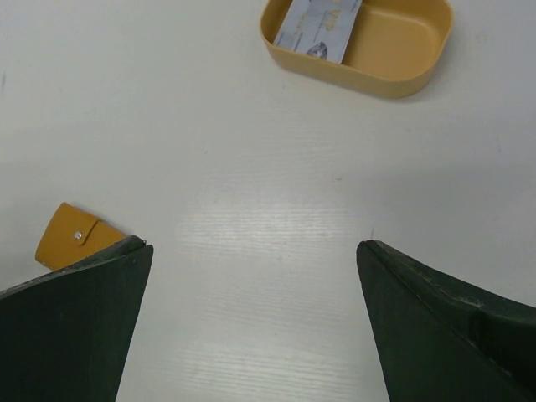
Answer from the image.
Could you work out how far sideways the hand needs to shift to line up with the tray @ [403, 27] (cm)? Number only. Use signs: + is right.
15.6
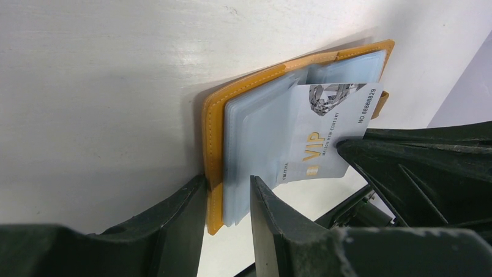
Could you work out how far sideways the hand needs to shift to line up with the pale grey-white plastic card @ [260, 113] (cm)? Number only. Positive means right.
1.7
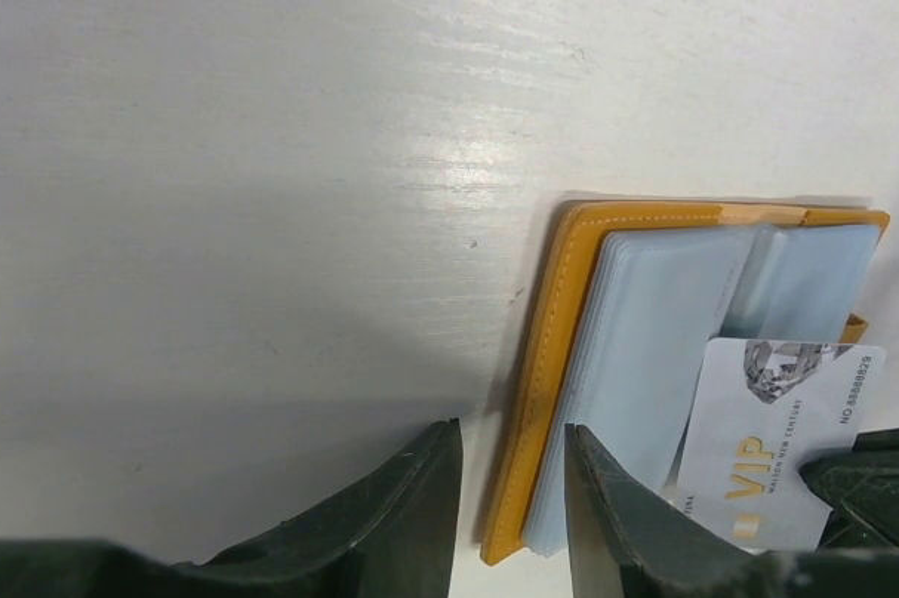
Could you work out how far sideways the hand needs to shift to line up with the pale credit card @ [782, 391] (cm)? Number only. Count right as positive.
8.2
